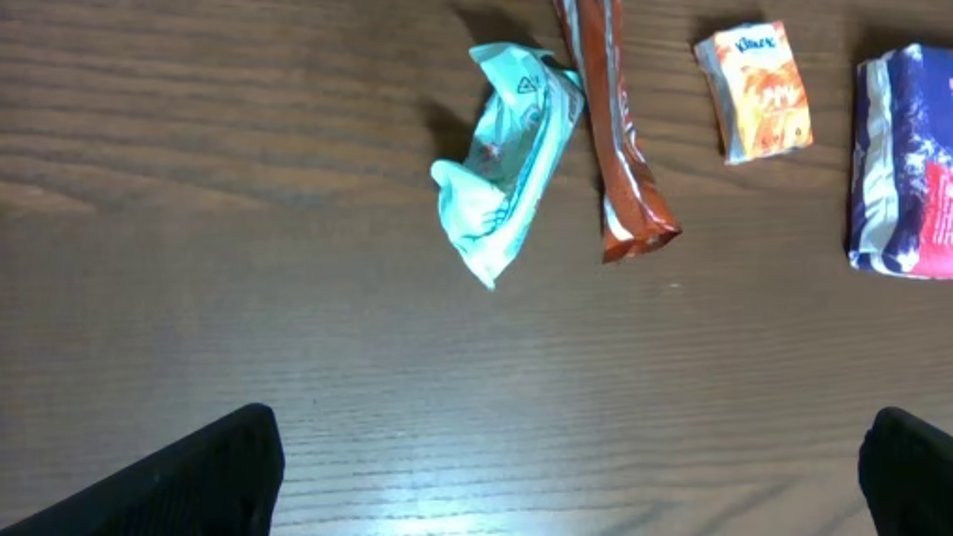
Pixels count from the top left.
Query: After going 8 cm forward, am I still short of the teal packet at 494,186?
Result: Yes
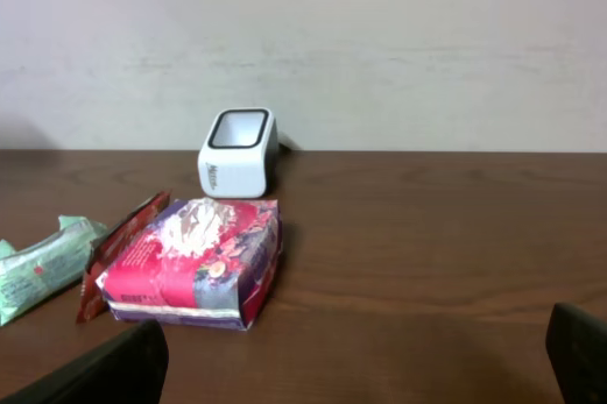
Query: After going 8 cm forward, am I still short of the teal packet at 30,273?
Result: Yes
